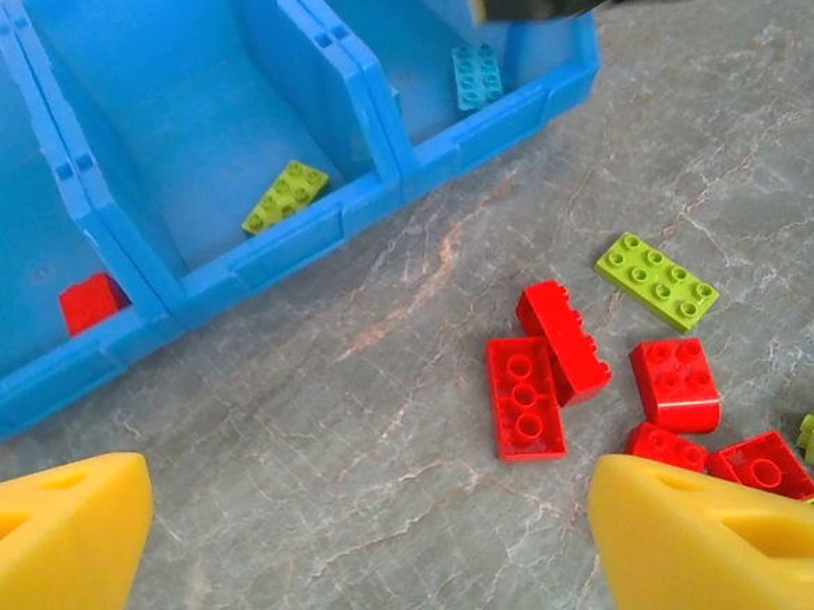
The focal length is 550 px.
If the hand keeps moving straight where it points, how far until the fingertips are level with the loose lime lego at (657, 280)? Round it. Something like 0.23 m.
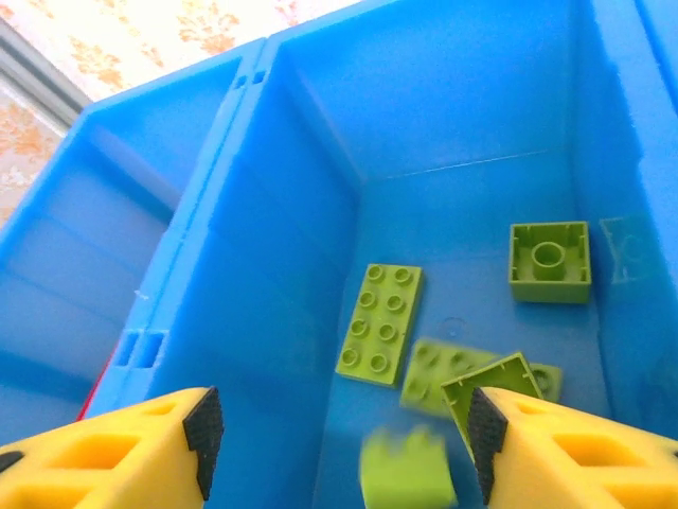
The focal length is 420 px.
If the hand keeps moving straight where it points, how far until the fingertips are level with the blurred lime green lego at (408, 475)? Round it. Something like 0.03 m.
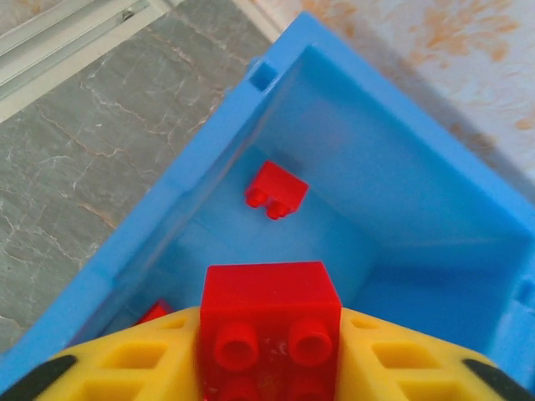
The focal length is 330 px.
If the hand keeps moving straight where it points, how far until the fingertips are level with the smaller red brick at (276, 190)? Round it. Something like 0.11 m.
